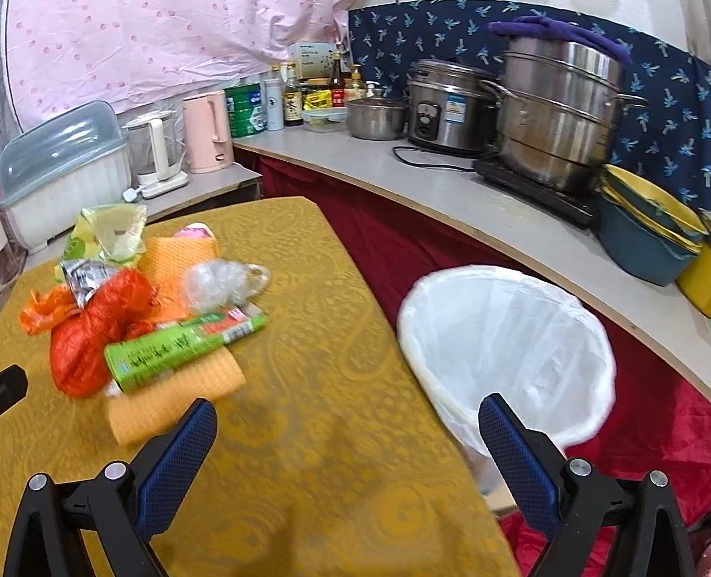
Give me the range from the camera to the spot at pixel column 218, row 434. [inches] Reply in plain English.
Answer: From the lens, the spot at pixel column 218, row 434 is about 9.3in away.
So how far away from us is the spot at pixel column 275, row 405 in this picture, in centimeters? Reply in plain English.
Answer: Seen from the camera, the spot at pixel column 275, row 405 lies at a depth of 26.2cm.
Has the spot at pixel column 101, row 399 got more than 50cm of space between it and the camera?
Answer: No
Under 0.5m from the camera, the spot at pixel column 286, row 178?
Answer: No
